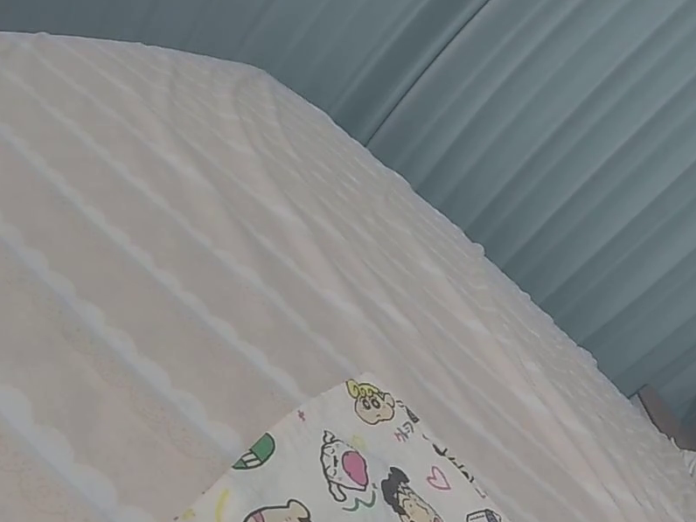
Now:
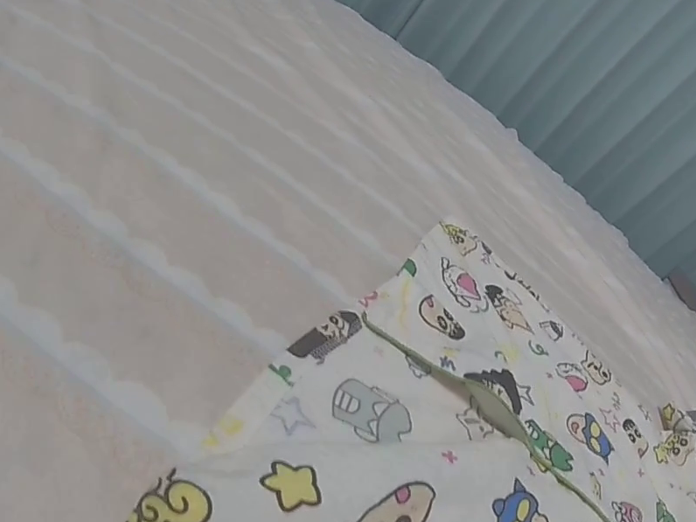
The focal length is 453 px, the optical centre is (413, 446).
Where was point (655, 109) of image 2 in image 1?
[628, 224]
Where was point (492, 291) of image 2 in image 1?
[394, 478]
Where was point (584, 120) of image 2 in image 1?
[555, 234]
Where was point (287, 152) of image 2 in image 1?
[144, 303]
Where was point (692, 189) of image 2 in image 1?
[663, 305]
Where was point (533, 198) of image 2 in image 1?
[489, 329]
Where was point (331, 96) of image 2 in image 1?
[247, 215]
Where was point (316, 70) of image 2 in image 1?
[241, 181]
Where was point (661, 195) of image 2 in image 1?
[632, 311]
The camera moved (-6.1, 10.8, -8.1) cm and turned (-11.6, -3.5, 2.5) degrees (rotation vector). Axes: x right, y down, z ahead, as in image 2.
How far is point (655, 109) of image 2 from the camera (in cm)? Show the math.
Same point in image 1: (628, 224)
Lens distortion: too large to triangulate
Depth ≈ 113.1 cm
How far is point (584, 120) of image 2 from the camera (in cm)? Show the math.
Same point in image 1: (555, 234)
Lens distortion: too large to triangulate
Depth ≈ 120.9 cm
